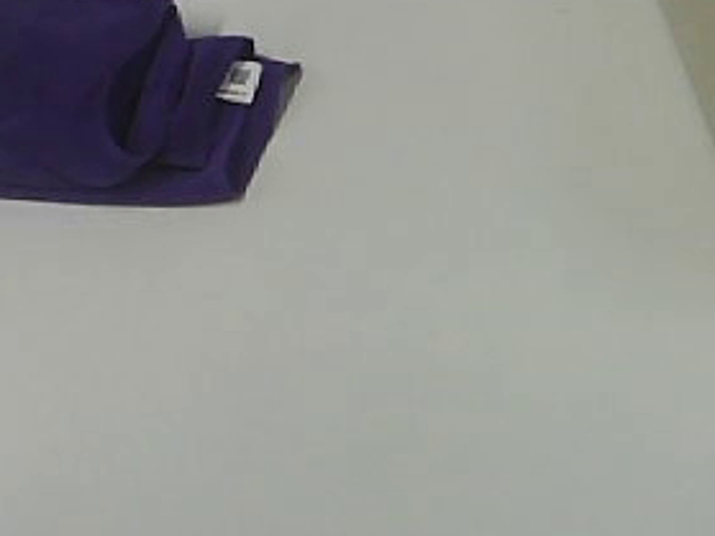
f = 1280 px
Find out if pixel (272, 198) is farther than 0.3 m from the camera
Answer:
Yes
